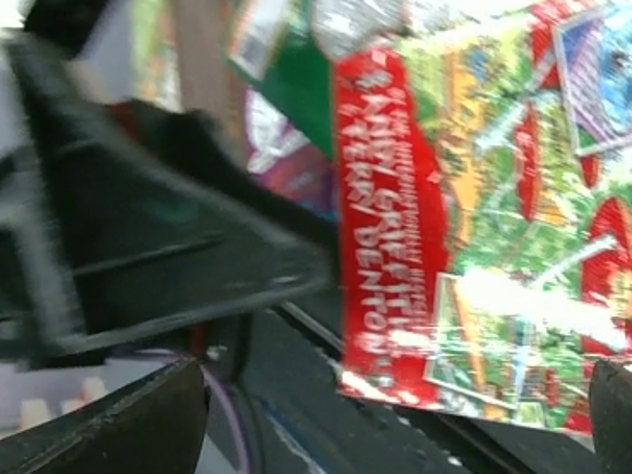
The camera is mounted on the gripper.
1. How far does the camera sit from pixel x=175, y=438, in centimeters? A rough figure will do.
approximately 13 cm
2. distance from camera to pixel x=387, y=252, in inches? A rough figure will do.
approximately 10 in
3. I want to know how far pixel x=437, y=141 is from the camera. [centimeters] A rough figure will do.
approximately 23 cm
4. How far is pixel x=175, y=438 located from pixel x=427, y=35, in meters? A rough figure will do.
approximately 0.18 m
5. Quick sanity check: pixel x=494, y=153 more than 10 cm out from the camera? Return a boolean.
true
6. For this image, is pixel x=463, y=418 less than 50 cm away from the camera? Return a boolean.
true
